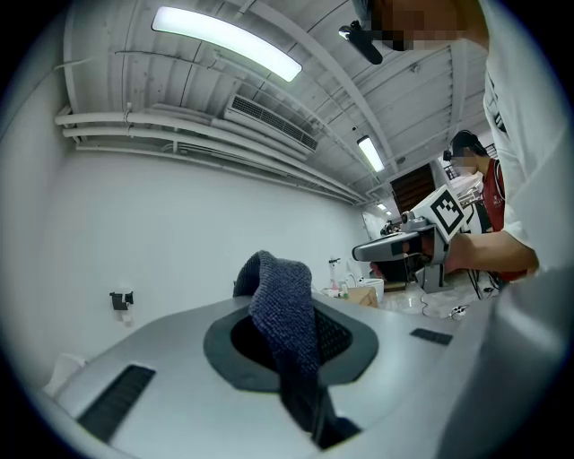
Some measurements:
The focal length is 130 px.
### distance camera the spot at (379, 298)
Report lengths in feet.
It's roughly 6.7 ft from the lens.

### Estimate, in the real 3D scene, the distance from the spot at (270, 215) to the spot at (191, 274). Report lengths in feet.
Around 4.0 ft, point to point.

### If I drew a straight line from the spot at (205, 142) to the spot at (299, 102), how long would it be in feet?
My estimate is 3.5 ft.

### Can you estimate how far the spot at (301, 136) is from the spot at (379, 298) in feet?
It's about 9.8 ft.

